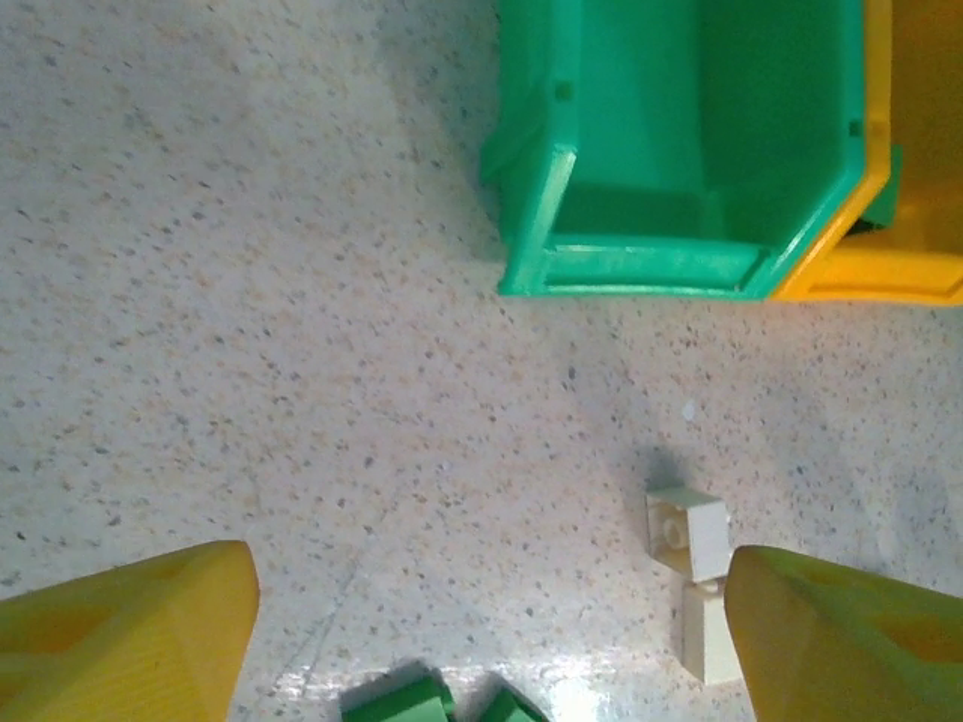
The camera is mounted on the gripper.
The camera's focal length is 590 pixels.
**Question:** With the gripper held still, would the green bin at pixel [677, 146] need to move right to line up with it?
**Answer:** No

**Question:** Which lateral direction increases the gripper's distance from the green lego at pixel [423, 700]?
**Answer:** Right

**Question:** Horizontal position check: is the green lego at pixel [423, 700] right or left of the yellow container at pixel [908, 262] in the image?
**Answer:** Left

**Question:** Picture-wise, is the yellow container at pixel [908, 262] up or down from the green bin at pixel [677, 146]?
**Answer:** Down

